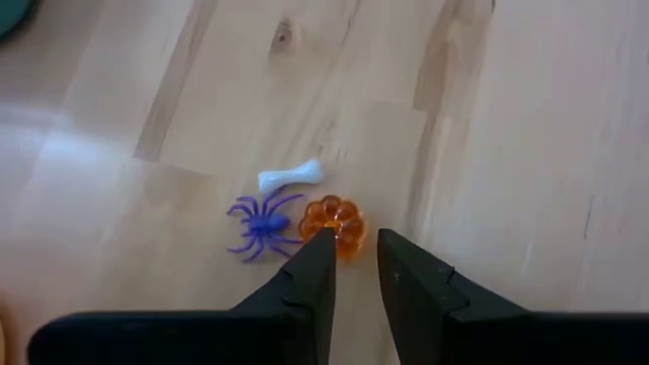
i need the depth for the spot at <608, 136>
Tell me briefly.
Depth: 12.1 cm.
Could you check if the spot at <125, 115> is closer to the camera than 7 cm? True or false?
false
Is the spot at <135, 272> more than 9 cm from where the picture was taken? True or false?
true
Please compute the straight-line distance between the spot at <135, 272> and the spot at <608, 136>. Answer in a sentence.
That's roughly 18.9 cm.
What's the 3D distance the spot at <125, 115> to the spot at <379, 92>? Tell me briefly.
Approximately 11.2 cm.
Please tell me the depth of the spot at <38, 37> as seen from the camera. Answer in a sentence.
Its depth is about 15.8 cm.
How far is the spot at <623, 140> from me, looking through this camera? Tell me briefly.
About 12.0 cm.
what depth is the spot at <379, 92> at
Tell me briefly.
13.4 cm, roughly.
